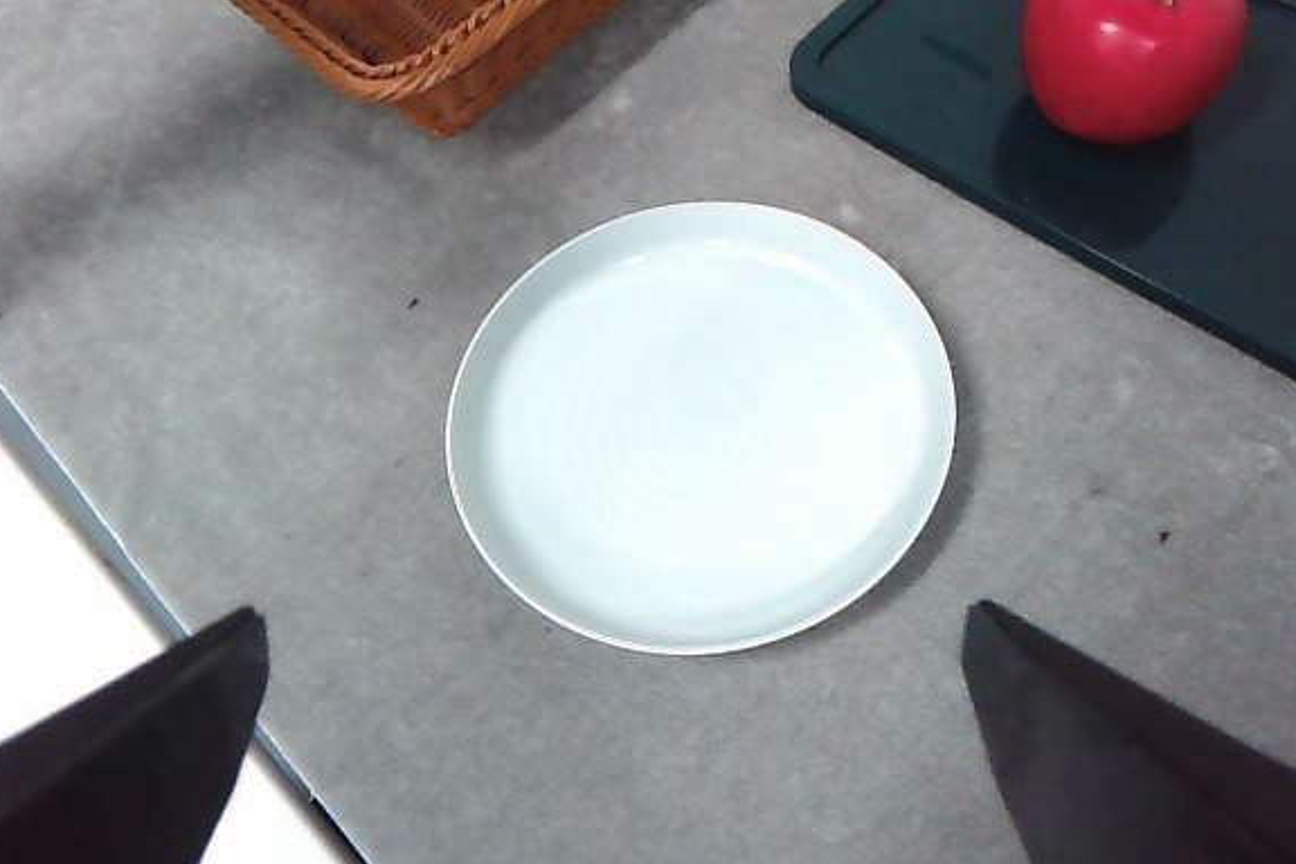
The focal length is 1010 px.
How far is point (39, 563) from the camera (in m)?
0.412
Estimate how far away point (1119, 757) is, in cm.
9.0
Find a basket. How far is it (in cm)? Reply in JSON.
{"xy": [419, 12], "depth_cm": 52.6}
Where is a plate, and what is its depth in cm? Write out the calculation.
Pixel: (703, 408)
Endpoints: (446, 428), (952, 428)
Size in the image = 952 - 446 = 506 px
True size ≈ 18.5 cm
Distance = focal length * true size / size in the image = 1010 * 18.5 / 506 = 36.9 cm
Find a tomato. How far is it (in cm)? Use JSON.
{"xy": [1132, 25], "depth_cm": 35.3}
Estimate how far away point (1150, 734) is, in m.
0.089
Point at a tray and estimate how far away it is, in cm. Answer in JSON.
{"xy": [1198, 217], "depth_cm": 38.3}
